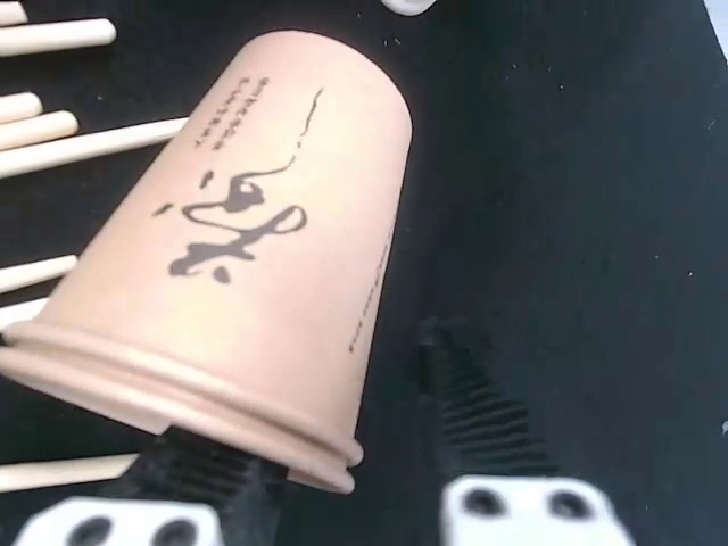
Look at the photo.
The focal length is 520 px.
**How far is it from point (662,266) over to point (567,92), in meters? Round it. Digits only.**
0.13

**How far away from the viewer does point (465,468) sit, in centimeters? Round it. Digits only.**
9

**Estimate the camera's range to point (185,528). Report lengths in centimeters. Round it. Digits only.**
7

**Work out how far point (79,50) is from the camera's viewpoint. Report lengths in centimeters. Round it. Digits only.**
13

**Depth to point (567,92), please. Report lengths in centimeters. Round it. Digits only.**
25

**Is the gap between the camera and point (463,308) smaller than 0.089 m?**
no

